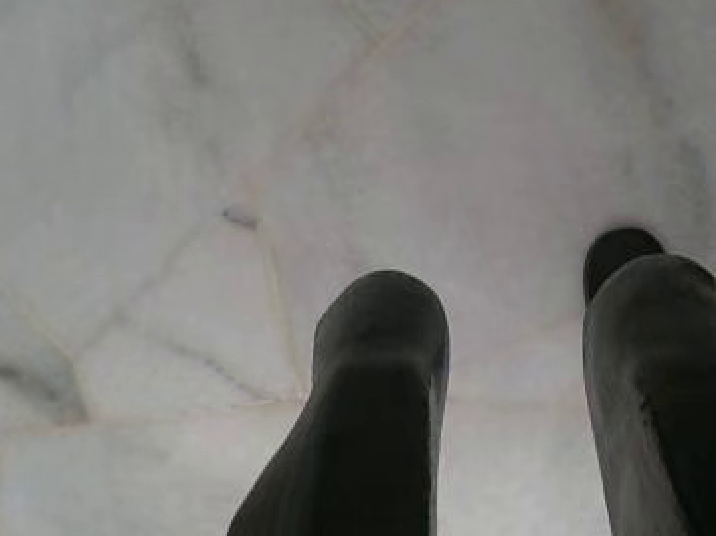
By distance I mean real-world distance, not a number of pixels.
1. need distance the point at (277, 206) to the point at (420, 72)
146mm
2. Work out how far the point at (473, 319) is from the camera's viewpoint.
593mm
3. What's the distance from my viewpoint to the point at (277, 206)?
618mm
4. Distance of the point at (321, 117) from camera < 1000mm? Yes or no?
Yes
